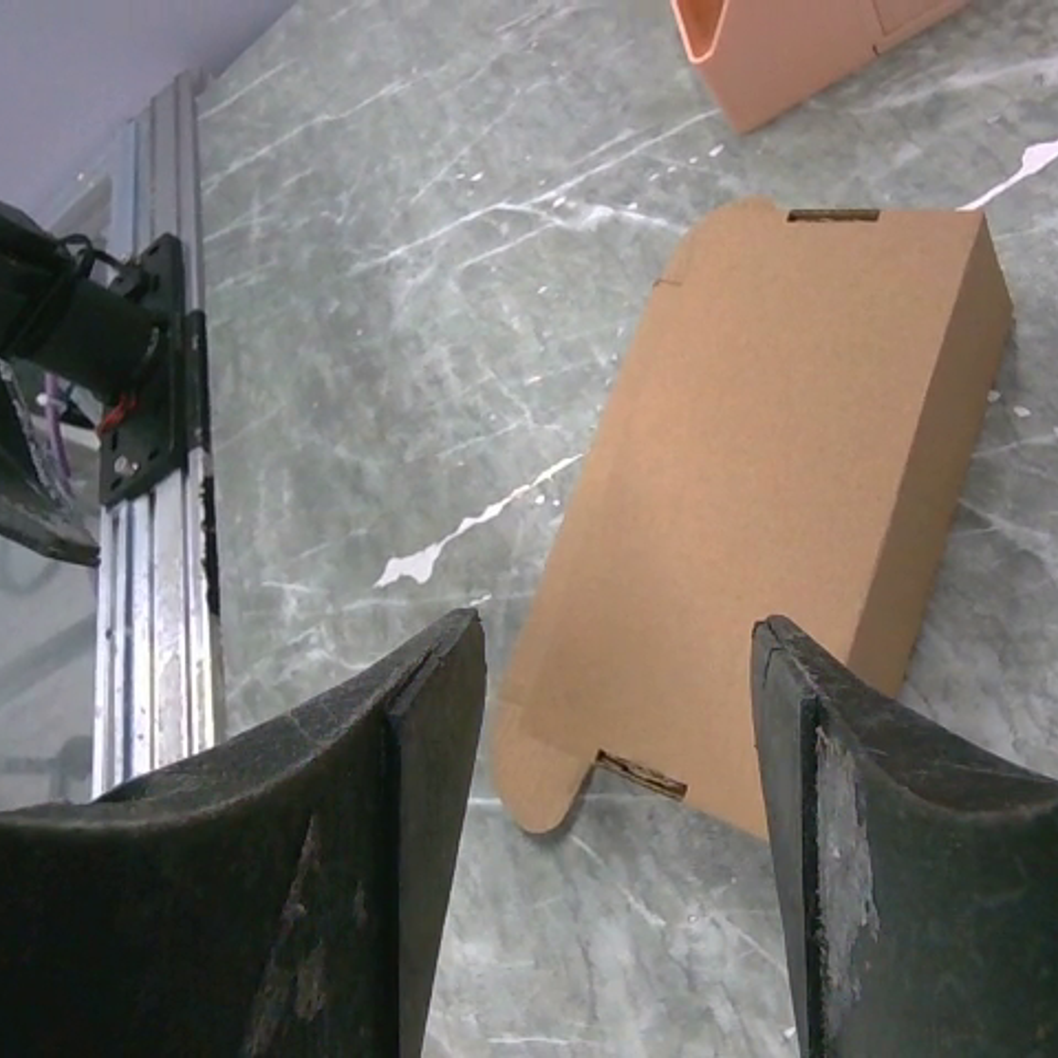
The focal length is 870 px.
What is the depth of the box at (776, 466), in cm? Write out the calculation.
Actual span ≈ 17.9 cm
Endpoints: (662, 793), (867, 211)
Span in the image = √((867 − 662)² + (793 − 211)²) = 617 px
Depth = focal length × actual span ÷ span in the image = 870 × 17.9 ÷ 617 = 25.2 cm
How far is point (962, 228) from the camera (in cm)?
24.1
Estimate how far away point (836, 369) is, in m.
0.247
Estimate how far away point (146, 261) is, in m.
0.591
